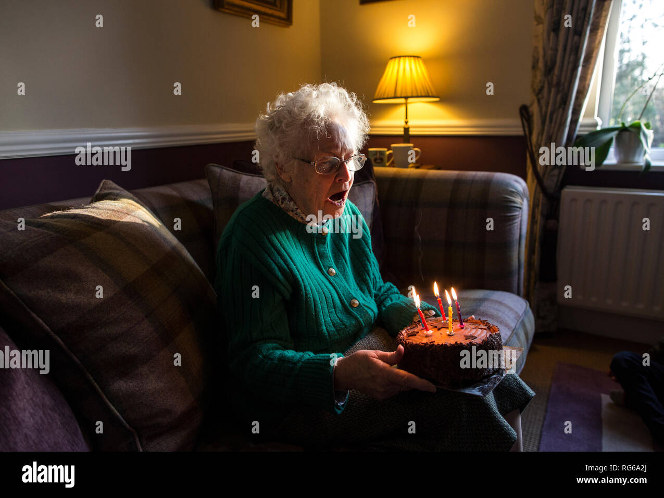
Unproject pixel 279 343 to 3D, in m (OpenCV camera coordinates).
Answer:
(-0.12, 0.22, 1.10)

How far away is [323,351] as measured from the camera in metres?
1.19

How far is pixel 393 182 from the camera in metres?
2.13

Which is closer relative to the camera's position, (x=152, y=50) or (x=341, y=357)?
(x=341, y=357)

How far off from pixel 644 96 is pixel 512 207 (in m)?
1.19

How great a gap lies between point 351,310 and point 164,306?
0.47 m

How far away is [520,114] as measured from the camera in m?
2.61

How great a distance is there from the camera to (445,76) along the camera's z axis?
2.80 m

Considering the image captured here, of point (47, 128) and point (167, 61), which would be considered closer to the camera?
point (47, 128)

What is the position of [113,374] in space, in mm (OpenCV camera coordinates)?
(-402, 231, 889)

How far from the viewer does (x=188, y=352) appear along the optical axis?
104cm

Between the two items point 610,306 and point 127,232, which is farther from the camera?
point 610,306

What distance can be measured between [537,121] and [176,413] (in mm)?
2263

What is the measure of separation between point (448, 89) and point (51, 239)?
7.97ft

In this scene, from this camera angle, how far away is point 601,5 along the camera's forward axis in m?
2.21

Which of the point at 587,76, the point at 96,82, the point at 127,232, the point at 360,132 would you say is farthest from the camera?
the point at 587,76

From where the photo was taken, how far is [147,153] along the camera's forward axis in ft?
6.48

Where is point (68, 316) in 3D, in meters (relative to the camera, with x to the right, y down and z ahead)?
(-0.47, 0.12, 0.85)

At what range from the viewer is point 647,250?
2299 mm

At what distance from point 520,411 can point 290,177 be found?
2.61ft

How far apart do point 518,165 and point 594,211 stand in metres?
0.48

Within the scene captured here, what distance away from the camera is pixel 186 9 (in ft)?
6.85

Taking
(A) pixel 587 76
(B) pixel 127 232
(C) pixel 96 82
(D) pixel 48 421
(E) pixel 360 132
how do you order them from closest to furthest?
1. (D) pixel 48 421
2. (B) pixel 127 232
3. (E) pixel 360 132
4. (C) pixel 96 82
5. (A) pixel 587 76
